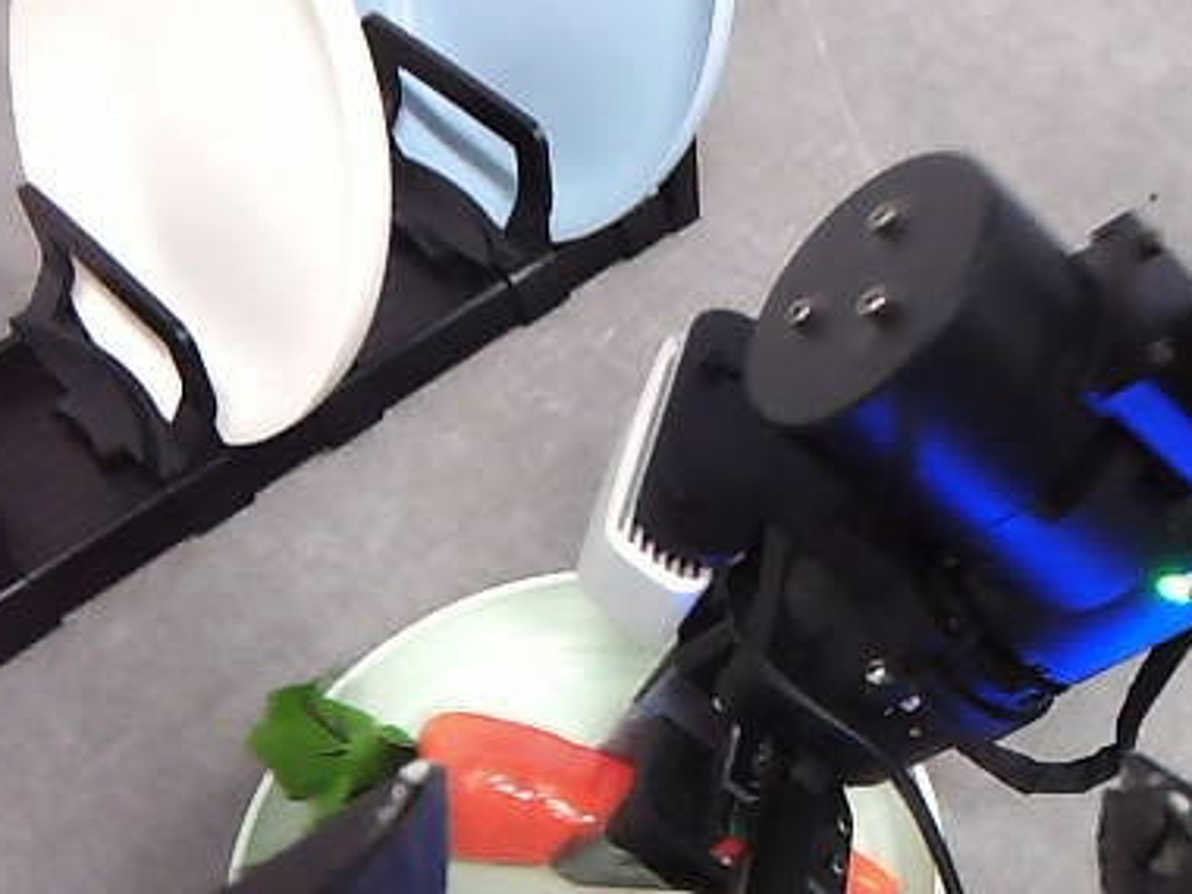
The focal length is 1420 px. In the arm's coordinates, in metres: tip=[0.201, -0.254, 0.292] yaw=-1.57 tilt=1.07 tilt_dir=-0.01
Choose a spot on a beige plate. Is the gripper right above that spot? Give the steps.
Beige plate: pixel (199, 123)
Going straight down, the gripper lands: below the image
Error right in the image ≈ -0.194 m
Error up in the image ≈ 0.353 m
Image right, in the arm's axes = (cos(yaw), sin(yaw)) = (cos(-1.57), sin(-1.57)) = (0.001, -1.000)
Image up, in the arm's axes = (-sin(yaw), cos(yaw)) = (1.000, 0.001)
Move = error right × image right + error up × image up = -0.194 × (0.001, -1.000) + 0.353 × (1.000, 0.001) = (0.353, 0.194) m
Target = tip + move = (0.201, -0.254) + (0.353, 0.194) = (0.554, -0.060) m
Length of the move = √(0.353² + 0.194²) = 0.403 m
Lined up (within 0.02 m)? 0.403 ≥ 0.02, so no
